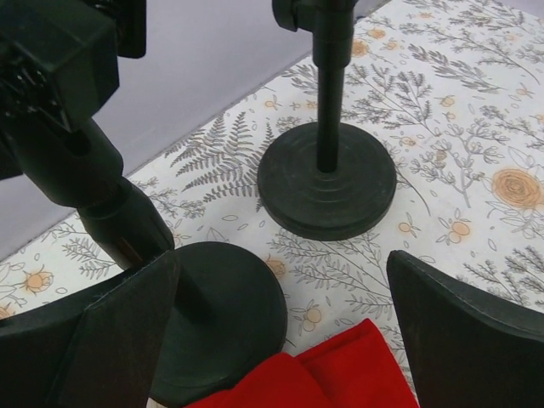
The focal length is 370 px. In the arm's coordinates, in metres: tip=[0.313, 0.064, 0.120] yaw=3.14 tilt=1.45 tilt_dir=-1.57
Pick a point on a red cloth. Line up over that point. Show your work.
Red cloth: at (326, 369)
Going straight down, the gripper lands at: (289, 324)
Offset right in the image ≈ 0.021 m
Offset up in the image ≈ -0.029 m
Image right, in the arm's axes = (cos(yaw), sin(yaw)) = (cos(3.14), sin(3.14)) = (-1.000, 0.002)
Image up, in the arm's axes = (-sin(yaw), cos(yaw)) = (-0.002, -1.000)
Move = offset right × image right + offset up × image up = 0.021 × (-1.000, 0.002) + (-0.029) × (-0.002, -1.000) = (-0.021, 0.029) m
New position = tip + move = (0.313, 0.064) + (-0.021, 0.029) = (0.292, 0.093) m
Length of the move = √((-0.021)² + 0.029²) = 0.036 m
Lined up to begin with (within 0.02 m)? 0.036 ≥ 0.02, so no
